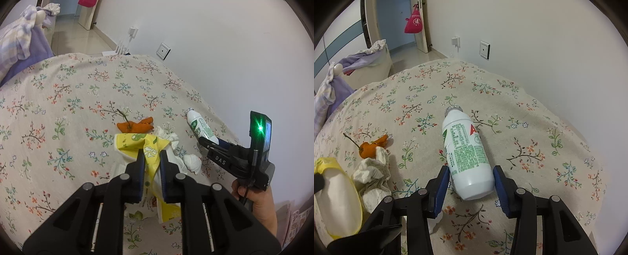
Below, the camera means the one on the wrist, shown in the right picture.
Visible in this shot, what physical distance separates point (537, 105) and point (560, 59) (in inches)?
7.93

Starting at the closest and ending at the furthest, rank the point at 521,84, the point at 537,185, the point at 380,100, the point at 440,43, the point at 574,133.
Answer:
the point at 537,185 < the point at 574,133 < the point at 380,100 < the point at 521,84 < the point at 440,43

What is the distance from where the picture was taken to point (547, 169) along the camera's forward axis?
132 mm

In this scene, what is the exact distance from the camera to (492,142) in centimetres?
15.8

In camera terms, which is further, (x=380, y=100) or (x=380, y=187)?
(x=380, y=100)

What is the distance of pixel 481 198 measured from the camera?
0.386ft

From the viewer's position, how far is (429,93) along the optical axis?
225 mm

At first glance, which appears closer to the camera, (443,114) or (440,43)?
(443,114)

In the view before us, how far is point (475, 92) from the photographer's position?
0.204m

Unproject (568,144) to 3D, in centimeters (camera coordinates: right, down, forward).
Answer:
(15.2, 1.1, 14.5)

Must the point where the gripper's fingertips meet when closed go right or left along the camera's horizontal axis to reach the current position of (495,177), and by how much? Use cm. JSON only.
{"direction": "right", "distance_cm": 2.1}

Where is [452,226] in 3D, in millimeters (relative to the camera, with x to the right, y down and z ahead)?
(-20, 92, 101)

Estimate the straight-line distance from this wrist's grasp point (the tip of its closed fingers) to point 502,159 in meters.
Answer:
0.041

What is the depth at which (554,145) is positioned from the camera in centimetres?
14.9

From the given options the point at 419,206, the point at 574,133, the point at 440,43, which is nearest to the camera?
the point at 419,206

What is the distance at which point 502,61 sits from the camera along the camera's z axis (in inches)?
17.50

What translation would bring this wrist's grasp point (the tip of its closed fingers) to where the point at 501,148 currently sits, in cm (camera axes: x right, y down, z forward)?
(3.6, -2.2, 2.2)

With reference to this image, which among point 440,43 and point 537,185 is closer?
point 537,185

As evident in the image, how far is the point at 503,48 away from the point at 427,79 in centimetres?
37.1

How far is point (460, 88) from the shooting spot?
215 millimetres

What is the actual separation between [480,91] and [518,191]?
0.175 m

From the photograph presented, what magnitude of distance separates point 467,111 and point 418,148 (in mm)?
95

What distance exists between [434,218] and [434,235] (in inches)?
2.36

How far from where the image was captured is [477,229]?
0.321 ft

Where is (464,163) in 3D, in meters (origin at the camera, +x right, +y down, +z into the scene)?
(-0.006, 0.023, 0.109)

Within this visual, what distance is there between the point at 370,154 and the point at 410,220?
0.495 ft

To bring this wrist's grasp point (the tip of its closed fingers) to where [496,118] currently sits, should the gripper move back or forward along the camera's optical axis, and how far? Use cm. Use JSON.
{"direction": "forward", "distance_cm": 5.2}
